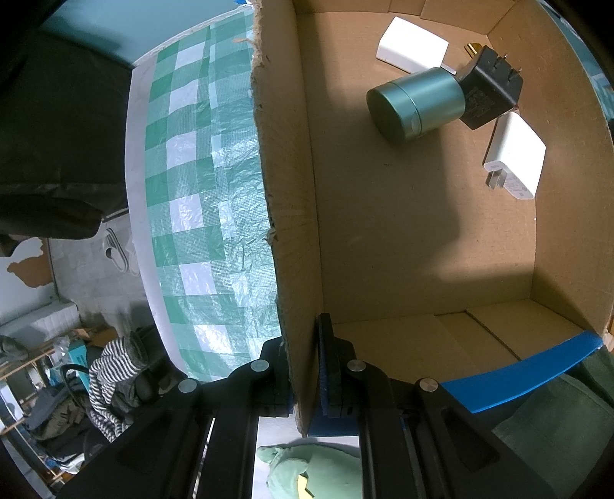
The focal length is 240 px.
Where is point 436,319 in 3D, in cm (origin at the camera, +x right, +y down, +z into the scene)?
(10.4, 4.8, 16.2)

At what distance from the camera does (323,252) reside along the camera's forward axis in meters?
0.175

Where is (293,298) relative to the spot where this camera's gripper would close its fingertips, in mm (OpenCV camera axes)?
(-4, -20, -49)

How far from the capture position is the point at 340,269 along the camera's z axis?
0.176m

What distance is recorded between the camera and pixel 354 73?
146mm

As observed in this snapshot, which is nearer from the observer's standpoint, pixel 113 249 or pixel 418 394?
pixel 418 394

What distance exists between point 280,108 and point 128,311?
5.038 feet

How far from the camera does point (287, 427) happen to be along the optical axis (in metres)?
0.530

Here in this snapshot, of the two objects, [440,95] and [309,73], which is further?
[309,73]

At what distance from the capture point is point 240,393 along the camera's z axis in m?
0.063

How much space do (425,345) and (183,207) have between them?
0.221 m

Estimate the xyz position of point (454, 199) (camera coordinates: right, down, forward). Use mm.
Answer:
(118, -47, 156)

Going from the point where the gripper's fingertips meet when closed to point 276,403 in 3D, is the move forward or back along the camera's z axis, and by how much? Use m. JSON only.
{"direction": "back", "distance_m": 0.065}

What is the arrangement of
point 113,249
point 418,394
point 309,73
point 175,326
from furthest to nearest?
point 113,249 → point 175,326 → point 309,73 → point 418,394

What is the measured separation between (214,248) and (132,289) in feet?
4.171

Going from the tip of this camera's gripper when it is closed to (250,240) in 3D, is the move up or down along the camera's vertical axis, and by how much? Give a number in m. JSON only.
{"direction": "up", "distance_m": 0.049}

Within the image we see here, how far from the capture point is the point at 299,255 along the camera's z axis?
97 mm

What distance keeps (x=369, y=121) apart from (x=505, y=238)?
157 millimetres

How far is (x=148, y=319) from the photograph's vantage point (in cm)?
107.9

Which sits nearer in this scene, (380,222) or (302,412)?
(302,412)

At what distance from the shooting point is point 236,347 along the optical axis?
206 mm

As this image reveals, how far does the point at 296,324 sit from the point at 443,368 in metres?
0.089

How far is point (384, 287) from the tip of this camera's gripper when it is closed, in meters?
0.077

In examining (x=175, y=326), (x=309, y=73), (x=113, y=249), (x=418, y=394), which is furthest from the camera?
(x=113, y=249)

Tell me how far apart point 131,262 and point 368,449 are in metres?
1.356

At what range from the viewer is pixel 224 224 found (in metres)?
0.188

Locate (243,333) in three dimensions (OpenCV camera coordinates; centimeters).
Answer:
(-5.7, 6.9, 20.3)
